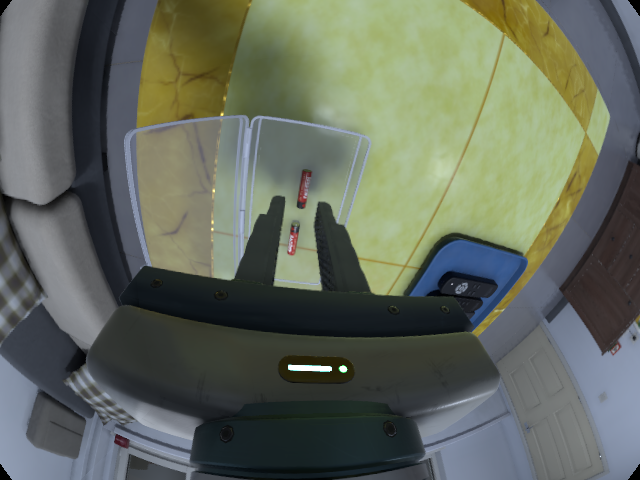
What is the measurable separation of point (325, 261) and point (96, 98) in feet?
2.857

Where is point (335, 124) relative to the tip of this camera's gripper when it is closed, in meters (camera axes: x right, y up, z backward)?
(0.033, 0.091, -0.011)

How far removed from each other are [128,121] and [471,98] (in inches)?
35.54

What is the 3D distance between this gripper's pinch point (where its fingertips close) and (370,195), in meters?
0.100

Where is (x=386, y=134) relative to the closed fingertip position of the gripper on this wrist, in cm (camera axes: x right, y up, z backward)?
(8.8, 8.6, -1.9)

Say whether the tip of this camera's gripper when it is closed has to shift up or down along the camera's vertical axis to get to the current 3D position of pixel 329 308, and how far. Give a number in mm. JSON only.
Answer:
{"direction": "down", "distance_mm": 47}

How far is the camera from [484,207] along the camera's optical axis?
0.282m

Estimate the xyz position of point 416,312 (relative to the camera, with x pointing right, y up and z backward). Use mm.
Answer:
(35, -26, -78)

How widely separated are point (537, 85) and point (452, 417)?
39.0 centimetres

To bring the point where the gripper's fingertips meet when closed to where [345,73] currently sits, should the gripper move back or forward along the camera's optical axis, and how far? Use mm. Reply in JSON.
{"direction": "back", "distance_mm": 19}

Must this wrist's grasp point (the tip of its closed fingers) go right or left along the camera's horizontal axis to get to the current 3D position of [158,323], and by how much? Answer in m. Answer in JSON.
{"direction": "left", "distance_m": 0.027}

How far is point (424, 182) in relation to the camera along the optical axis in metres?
0.259

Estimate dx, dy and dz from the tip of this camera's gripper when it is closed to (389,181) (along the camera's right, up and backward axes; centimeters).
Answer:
(9.7, 4.2, -5.1)

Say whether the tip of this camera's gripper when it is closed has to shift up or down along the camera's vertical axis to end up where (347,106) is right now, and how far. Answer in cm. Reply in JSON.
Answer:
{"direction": "up", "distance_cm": 10.7}

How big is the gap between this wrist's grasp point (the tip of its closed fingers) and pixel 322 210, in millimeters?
30

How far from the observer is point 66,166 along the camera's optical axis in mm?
334

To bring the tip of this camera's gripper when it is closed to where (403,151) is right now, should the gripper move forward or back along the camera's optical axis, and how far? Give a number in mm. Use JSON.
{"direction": "forward", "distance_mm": 30}

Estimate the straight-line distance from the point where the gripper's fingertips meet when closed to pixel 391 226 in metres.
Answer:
0.140

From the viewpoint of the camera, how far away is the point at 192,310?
60 millimetres

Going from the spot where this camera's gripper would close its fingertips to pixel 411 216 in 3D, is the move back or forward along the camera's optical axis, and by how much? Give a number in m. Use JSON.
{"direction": "forward", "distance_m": 0.079}
